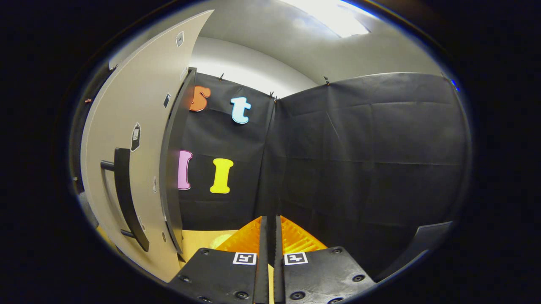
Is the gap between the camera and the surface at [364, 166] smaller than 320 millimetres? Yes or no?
No.

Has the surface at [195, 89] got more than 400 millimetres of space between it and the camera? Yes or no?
Yes.

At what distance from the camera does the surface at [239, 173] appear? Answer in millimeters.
1198

